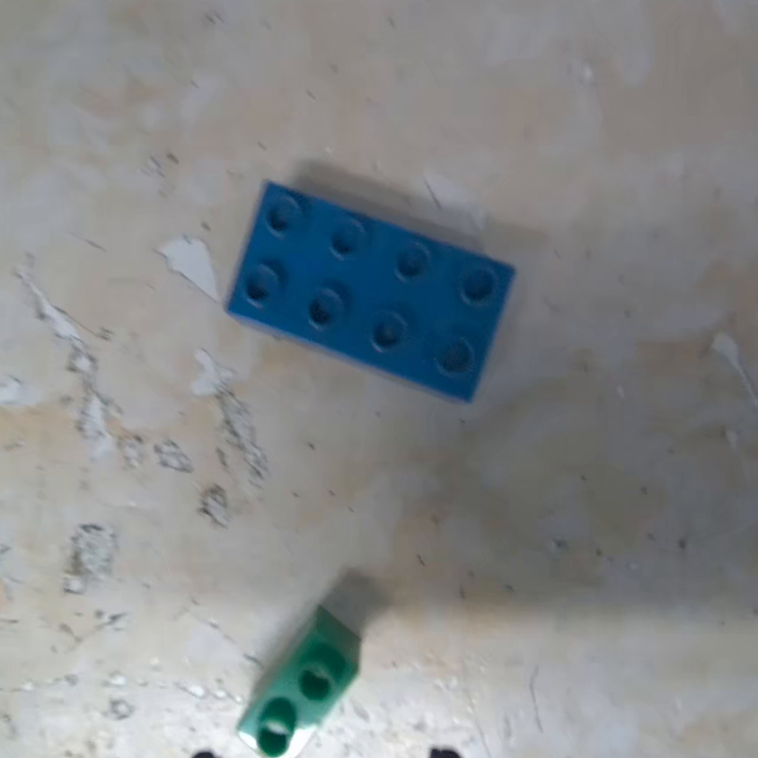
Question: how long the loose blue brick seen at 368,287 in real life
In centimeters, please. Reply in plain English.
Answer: Around 6.2 cm long.

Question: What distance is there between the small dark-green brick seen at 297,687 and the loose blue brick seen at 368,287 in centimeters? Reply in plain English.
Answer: My estimate is 8.9 cm.

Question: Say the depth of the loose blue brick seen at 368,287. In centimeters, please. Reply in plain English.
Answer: Somewhere near 14.1 cm.

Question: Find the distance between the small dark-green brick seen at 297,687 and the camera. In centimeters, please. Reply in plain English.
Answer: About 14.2 cm.

